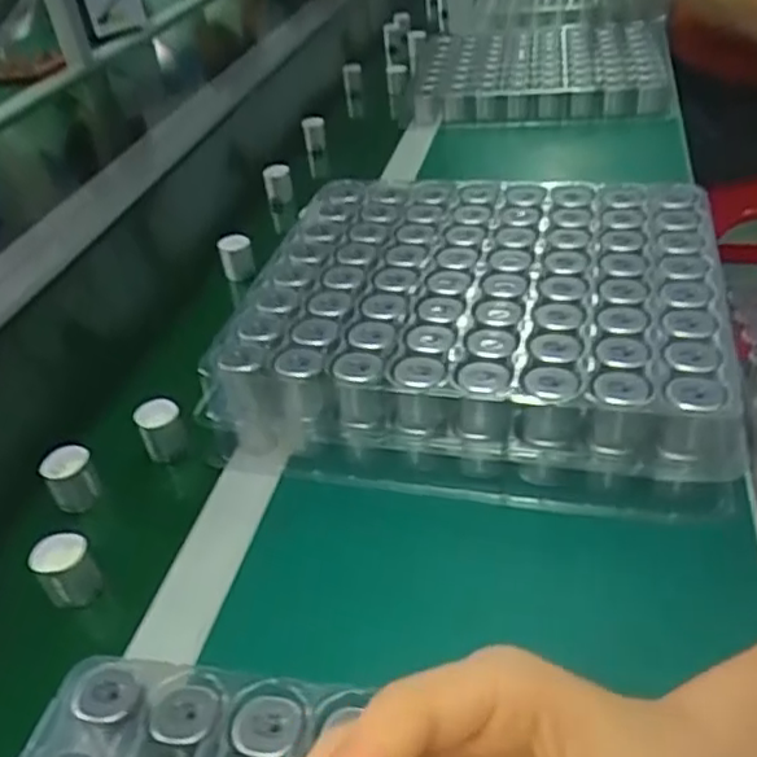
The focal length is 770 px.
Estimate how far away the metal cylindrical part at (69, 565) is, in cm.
46.0
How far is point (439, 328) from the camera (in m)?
0.548
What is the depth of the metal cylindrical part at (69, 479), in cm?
52.5
